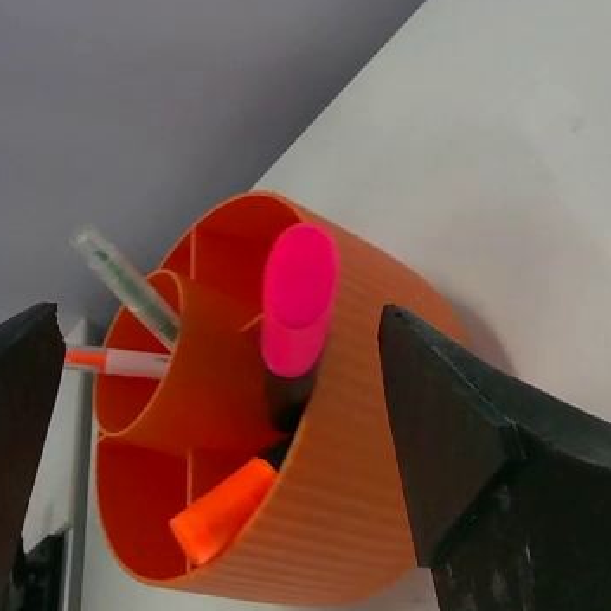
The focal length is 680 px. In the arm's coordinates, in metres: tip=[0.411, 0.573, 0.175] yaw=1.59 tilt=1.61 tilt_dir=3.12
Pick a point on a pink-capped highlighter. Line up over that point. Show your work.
Pink-capped highlighter: at (302, 267)
Going straight down, the gripper lands at: (576, 489)
Offset right in the picture: about -0.014 m
Offset up in the picture: about 0.046 m
Picture right, in the arm's axes = (cos(yaw), sin(yaw)) = (cos(1.59), sin(1.59)) = (-0.019, 1.000)
Picture up, in the arm's axes = (-sin(yaw), cos(yaw)) = (-1.000, -0.019)
Move = offset right * picture right + offset up * picture up = -0.014 * (-0.019, 1.000) + 0.046 * (-1.000, -0.019) = (-0.046, -0.015) m
Target = tip + move = (0.411, 0.573) + (-0.046, -0.015) = (0.365, 0.558) m
Length of the move = sqrt((-0.046)^2 + (-0.015)^2) = 0.048 m
Lined up already (within 0.02 m)? 0.048 >= 0.02, so no
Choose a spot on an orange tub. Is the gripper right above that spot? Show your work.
Orange tub: at (328, 539)
Going straight down, the gripper lands at: (576, 489)
Offset right in the picture: about -0.051 m
Offset up in the picture: about -0.015 m
Picture right, in the arm's axes = (cos(yaw), sin(yaw)) = (cos(1.59), sin(1.59)) = (-0.019, 1.000)
Picture up, in the arm's axes = (-sin(yaw), cos(yaw)) = (-1.000, -0.019)
Move = offset right * picture right + offset up * picture up = -0.051 * (-0.019, 1.000) + (-0.015) * (-1.000, -0.019) = (0.016, -0.051) m
Target = tip + move = (0.411, 0.573) + (0.016, -0.051) = (0.427, 0.522) m
Length of the move = sqrt(0.016^2 + (-0.051)^2) = 0.053 m
Lined up (within 0.02 m)? 0.053 >= 0.02, so no
